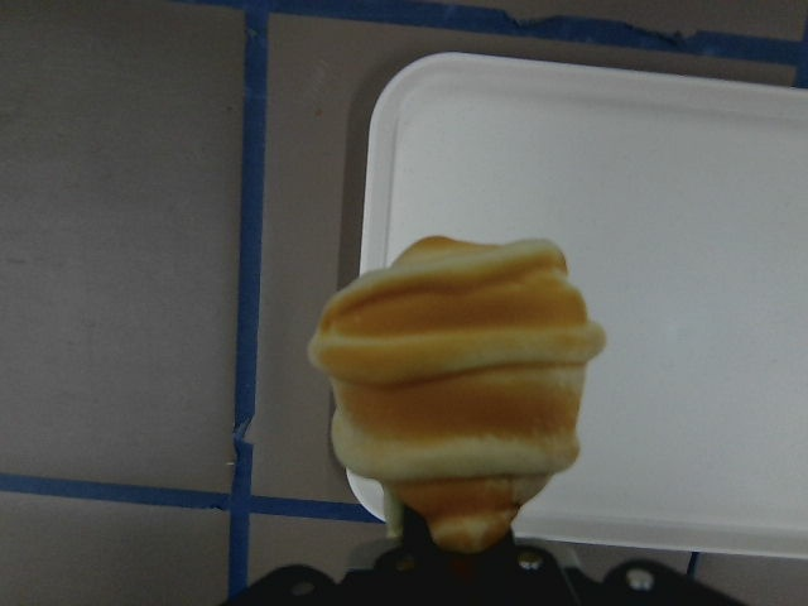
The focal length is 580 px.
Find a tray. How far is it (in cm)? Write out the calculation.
Position in the image: (665, 182)
Edges: (575, 541), (606, 70)
Apparent size = √((606 − 575)² + (541 − 70)²) = 472 px
Physical size ≈ 22.7 cm
Distance = focal length × physical size / apparent size = 580 × 22.7 / 472 = 27.9 cm
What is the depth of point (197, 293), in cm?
27.7
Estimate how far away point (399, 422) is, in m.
0.133
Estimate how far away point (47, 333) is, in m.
0.281
